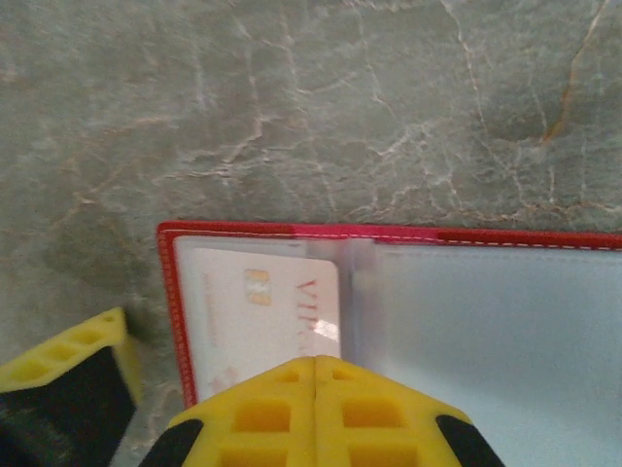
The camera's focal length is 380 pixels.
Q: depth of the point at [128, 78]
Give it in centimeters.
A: 13.9
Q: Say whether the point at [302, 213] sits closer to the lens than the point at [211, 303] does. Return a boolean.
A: true
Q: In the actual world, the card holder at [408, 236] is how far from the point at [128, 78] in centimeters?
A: 11.6
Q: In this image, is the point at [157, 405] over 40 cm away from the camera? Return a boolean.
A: false
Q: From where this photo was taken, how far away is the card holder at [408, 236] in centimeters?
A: 10.2
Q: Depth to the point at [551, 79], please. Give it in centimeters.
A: 8.1
